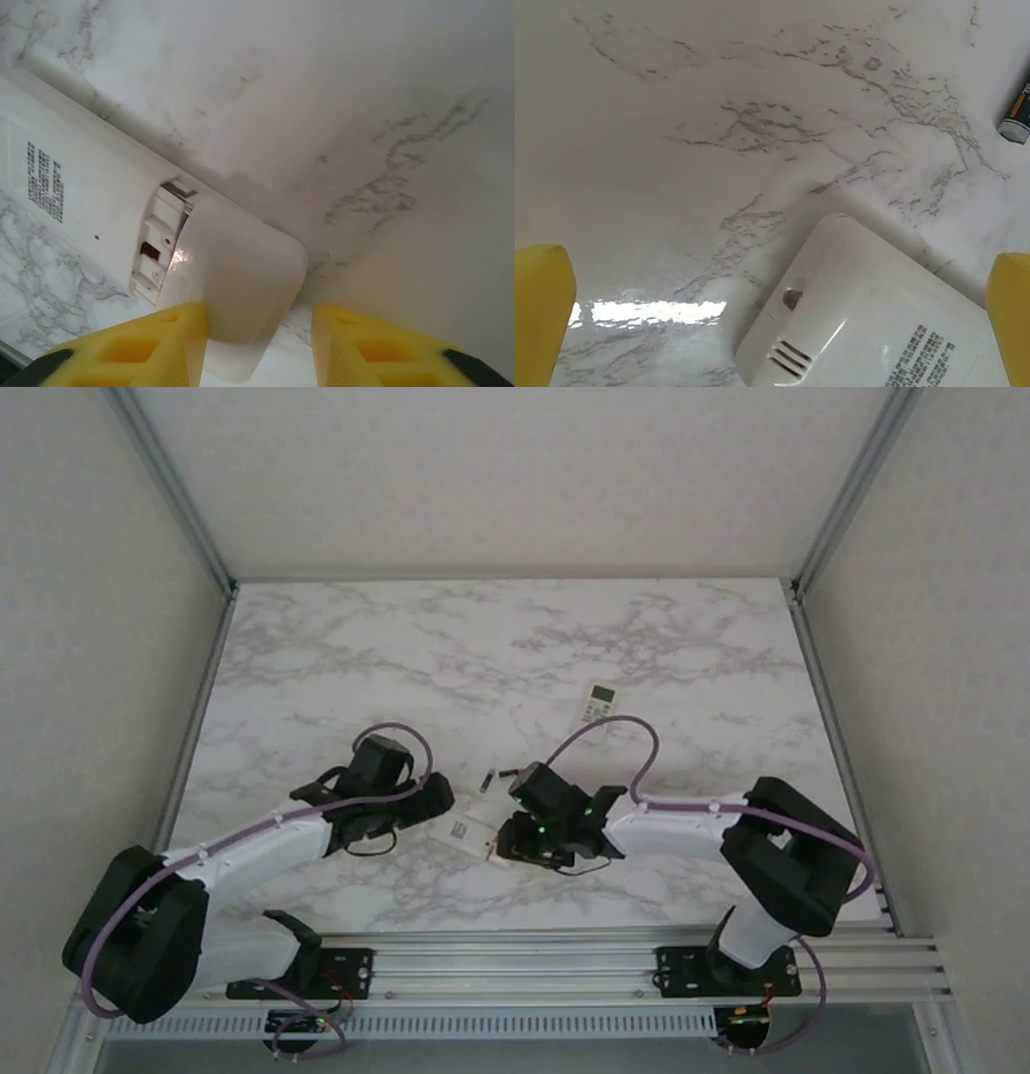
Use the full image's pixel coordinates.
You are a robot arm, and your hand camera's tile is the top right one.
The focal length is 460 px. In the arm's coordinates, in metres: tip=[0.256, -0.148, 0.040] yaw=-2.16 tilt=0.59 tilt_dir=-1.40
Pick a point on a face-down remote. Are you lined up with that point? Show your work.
Face-down remote: pixel (872, 345)
Spot straight below the gripper: (731, 227)
Offset right in the image ≈ 0.034 m
Offset up in the image ≈ -0.033 m
Image right, in the arm's axes = (cos(yaw), sin(yaw)) = (cos(-2.16), sin(-2.16)) = (-0.556, -0.831)
Image up, in the arm's axes = (-sin(yaw), cos(yaw)) = (0.831, -0.556)
Move = offset right × image right + offset up × image up = 0.034 × (-0.556, -0.831) + (-0.033) × (0.831, -0.556) = (-0.046, -0.010) m
Goal = tip + move = (0.256, -0.148) + (-0.046, -0.010) = (0.210, -0.158) m
Length of the move = √((-0.046)² + (-0.010)²) = 0.047 m
Lined up (within 0.02 m)? 0.047 ≥ 0.02, so no
